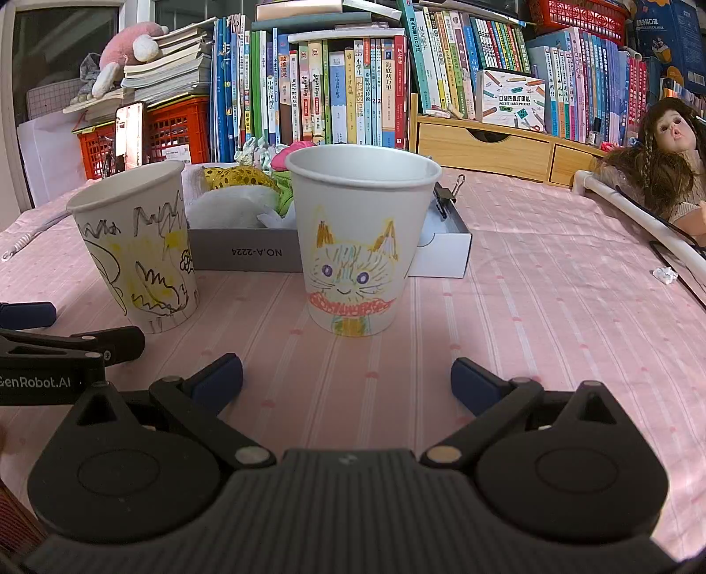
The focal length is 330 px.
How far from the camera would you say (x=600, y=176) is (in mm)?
386

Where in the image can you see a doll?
(662,168)

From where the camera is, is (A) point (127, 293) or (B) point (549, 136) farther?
(B) point (549, 136)

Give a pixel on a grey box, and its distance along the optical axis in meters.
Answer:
[247,252], 0.219 meters

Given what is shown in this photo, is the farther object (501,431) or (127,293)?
(127,293)

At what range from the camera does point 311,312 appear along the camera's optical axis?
18.4 centimetres

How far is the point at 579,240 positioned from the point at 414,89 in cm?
38.9

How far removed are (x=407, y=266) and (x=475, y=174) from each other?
397mm

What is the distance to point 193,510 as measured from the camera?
0.036 metres

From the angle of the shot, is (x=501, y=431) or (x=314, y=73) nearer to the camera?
(x=501, y=431)

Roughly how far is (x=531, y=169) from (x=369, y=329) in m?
0.472

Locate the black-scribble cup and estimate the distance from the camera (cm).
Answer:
[137, 247], 14.2 cm

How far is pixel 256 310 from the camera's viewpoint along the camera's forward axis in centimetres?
19.3

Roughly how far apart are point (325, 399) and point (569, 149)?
56.6 centimetres

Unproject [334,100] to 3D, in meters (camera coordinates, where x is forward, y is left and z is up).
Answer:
(0.524, 0.028, 0.324)

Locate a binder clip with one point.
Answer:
[446, 194]

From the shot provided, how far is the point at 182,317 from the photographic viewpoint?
0.181 m

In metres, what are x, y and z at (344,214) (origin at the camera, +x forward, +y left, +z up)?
(0.133, 0.002, 0.027)

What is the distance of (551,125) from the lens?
1.467ft

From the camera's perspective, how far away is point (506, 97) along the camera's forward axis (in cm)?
43.5

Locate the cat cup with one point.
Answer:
(358, 239)

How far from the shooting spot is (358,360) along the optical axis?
161 mm
